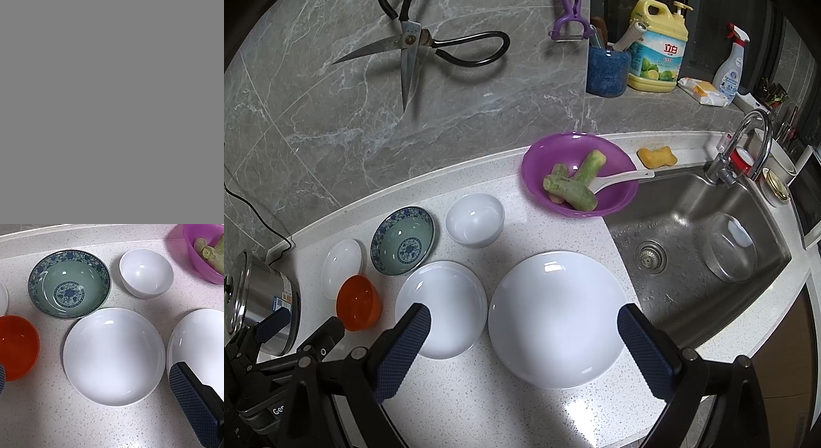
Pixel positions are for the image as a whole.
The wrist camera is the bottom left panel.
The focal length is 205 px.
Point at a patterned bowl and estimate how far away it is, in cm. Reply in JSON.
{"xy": [70, 288], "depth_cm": 40.6}
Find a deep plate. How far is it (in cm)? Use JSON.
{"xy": [115, 355], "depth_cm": 35.0}
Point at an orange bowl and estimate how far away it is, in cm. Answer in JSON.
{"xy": [8, 347], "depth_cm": 34.9}
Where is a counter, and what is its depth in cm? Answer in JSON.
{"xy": [80, 438], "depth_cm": 29.2}
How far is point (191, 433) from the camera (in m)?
0.295
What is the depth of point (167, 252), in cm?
47.0
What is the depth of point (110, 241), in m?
0.466
